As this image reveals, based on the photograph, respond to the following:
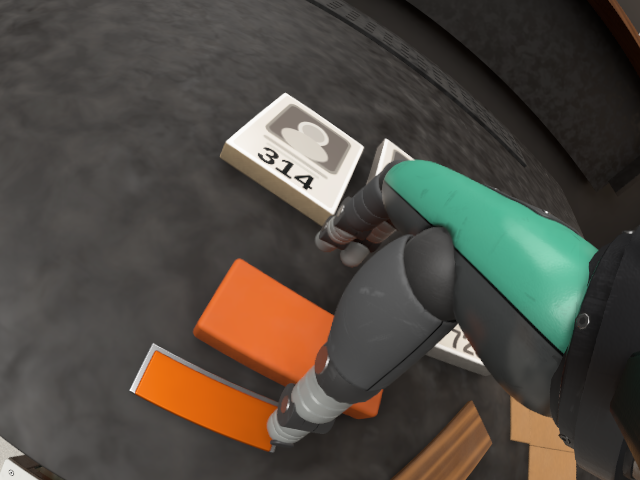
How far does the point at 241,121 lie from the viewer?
0.340 metres

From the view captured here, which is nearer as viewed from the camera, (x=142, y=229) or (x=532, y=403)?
(x=532, y=403)

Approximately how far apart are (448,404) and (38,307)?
0.347 meters

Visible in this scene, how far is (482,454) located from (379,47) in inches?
37.08

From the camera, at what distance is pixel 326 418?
134mm

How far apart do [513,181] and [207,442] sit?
0.903m

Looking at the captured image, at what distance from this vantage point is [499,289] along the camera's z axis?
7.0 cm

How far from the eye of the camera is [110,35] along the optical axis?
309 millimetres

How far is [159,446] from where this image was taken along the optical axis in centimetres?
15.2

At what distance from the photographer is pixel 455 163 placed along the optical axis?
0.595 m

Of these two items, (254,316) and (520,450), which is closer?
(254,316)

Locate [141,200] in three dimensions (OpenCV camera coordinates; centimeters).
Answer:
(-14.0, -3.1, 23.1)

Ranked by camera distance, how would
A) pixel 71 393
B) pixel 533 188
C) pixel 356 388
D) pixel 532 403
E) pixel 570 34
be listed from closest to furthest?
1. pixel 532 403
2. pixel 356 388
3. pixel 71 393
4. pixel 533 188
5. pixel 570 34

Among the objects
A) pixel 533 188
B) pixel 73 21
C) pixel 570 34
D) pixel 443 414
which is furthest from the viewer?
pixel 570 34

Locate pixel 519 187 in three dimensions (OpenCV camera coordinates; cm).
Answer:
(55.1, -14.5, 79.0)

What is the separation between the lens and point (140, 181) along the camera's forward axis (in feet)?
0.784

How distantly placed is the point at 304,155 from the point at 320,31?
0.506m

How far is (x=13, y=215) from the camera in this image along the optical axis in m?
0.165

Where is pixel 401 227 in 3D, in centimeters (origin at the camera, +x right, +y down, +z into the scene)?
(3.2, -0.5, 12.8)

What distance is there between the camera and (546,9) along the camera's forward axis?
3.250 feet

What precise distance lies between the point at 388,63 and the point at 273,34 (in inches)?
14.27

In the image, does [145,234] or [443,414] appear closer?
[145,234]

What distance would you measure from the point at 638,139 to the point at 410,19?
4.886 ft
